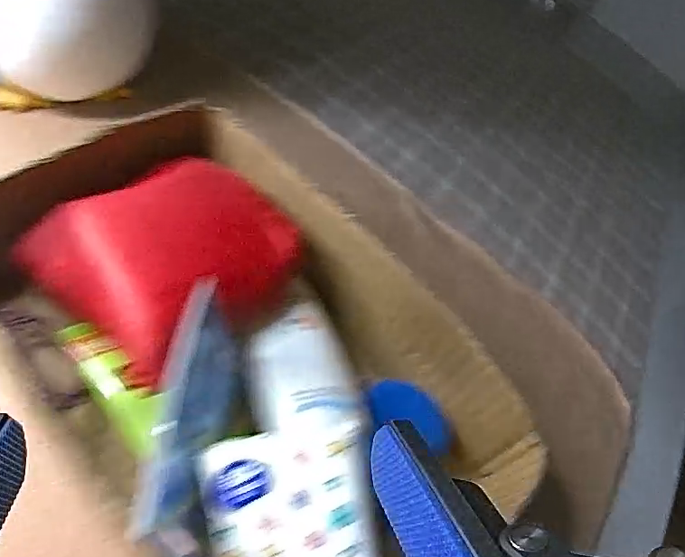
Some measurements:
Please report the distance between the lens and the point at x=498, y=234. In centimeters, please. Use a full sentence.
The camera sees the point at x=498, y=234 at a depth of 44.2 cm.
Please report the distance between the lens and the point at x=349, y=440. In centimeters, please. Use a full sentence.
The camera sees the point at x=349, y=440 at a depth of 17.7 cm.
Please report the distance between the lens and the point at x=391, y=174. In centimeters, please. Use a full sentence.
The camera sees the point at x=391, y=174 at a depth of 43.3 cm.
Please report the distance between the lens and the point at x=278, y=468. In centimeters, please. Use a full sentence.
The camera sees the point at x=278, y=468 at a depth of 17.3 cm.
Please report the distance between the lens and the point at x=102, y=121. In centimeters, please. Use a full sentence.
The camera sees the point at x=102, y=121 at a depth of 34.9 cm.
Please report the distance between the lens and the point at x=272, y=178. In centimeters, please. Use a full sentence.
The camera sees the point at x=272, y=178 at a depth of 29.5 cm.
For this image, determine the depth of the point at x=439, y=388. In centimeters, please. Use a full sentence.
The distance between the lens and the point at x=439, y=388 is 28.6 cm.
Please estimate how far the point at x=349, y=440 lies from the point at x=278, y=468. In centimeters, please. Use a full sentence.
The point at x=349, y=440 and the point at x=278, y=468 sit about 2.5 cm from each other.
